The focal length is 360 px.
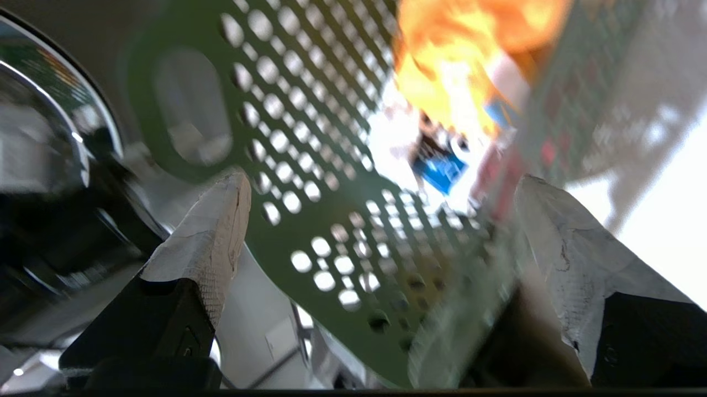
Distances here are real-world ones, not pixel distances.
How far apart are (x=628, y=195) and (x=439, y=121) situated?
214mm

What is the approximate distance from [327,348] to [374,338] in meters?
0.249

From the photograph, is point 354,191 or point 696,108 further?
point 354,191

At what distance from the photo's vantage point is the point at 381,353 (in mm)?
312

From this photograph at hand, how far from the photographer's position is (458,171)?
1.270ft

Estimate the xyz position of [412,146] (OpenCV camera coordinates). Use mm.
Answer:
(69, -62, 409)

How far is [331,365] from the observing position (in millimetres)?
554

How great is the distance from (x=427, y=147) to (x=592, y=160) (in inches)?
6.93

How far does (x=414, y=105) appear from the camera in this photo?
387mm

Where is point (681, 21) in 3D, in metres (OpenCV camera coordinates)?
(0.268, -0.146, 0.286)

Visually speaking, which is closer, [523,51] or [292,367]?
[523,51]

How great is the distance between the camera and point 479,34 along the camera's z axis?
0.297 meters

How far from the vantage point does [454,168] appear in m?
0.390

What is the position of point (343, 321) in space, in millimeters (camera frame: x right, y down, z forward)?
(-9, 115, 337)

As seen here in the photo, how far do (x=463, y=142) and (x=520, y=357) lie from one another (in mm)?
358

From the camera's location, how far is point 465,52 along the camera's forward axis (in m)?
0.311

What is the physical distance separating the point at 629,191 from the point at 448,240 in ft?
0.636

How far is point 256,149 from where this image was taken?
341 mm

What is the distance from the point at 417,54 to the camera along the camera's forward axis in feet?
1.124

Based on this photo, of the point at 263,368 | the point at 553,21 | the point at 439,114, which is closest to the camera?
the point at 553,21

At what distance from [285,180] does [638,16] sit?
356mm

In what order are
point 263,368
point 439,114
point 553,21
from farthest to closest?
point 263,368, point 439,114, point 553,21

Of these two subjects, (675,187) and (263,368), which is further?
(263,368)
